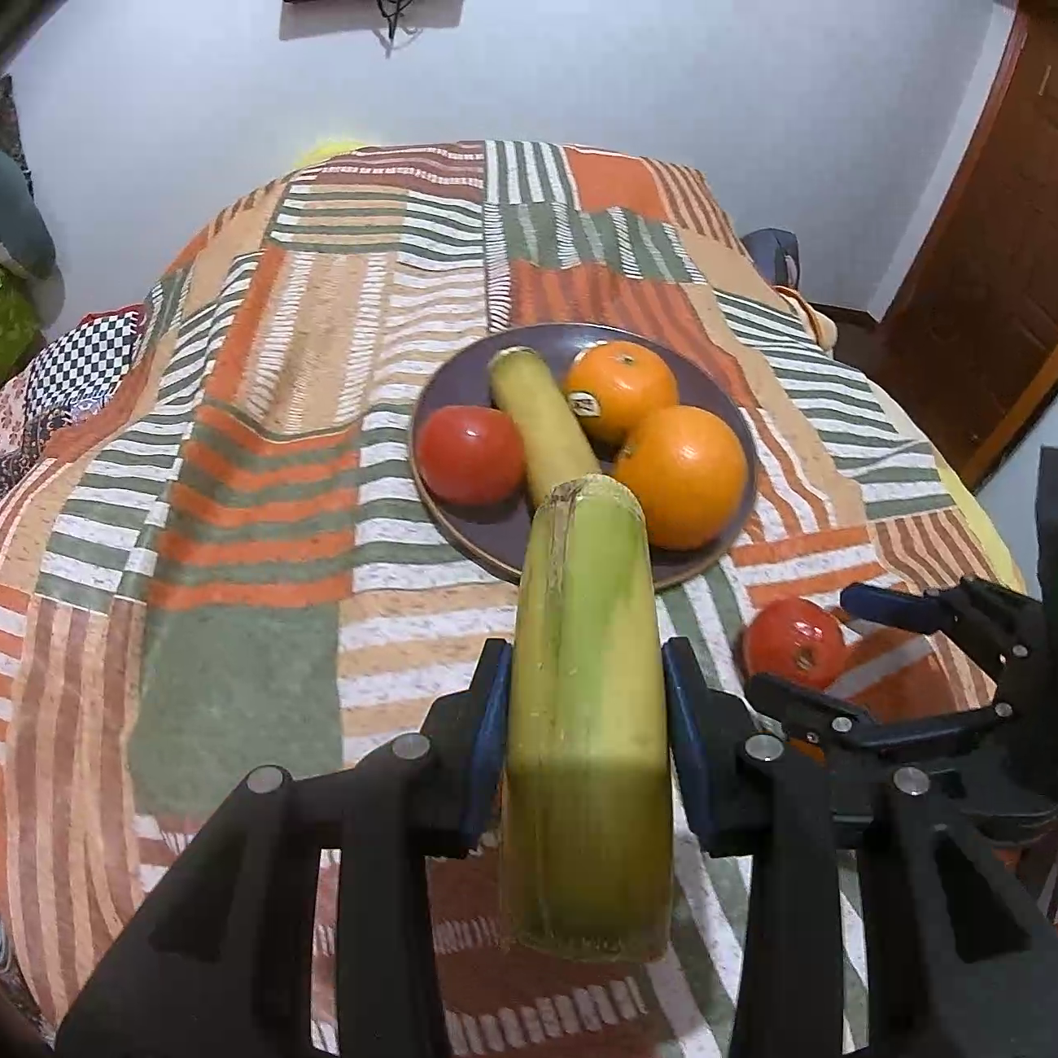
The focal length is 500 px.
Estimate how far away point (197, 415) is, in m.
0.20
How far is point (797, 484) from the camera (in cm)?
29.5
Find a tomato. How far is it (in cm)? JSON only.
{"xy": [472, 452], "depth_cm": 21.1}
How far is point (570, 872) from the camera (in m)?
0.08
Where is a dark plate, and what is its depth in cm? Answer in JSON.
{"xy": [682, 561], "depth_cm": 23.9}
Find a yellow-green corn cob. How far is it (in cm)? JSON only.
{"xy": [586, 692], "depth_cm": 9.8}
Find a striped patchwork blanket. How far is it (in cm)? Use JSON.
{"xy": [264, 489], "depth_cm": 22.9}
